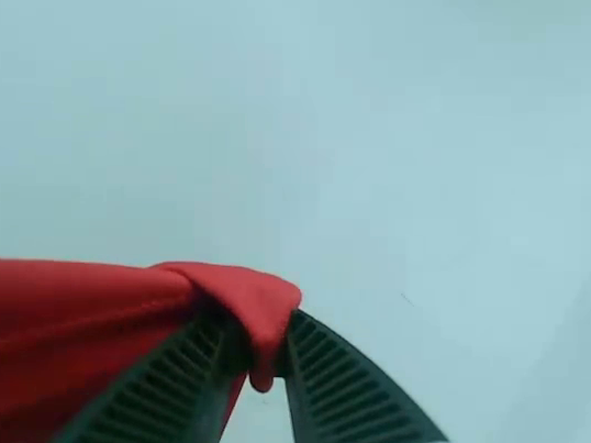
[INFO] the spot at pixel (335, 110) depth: 515 millimetres
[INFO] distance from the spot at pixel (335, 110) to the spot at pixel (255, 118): 84 millimetres
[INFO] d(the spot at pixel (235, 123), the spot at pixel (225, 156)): 36 millimetres
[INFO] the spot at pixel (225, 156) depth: 497 millimetres
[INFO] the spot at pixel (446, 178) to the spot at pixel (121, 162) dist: 331 millimetres
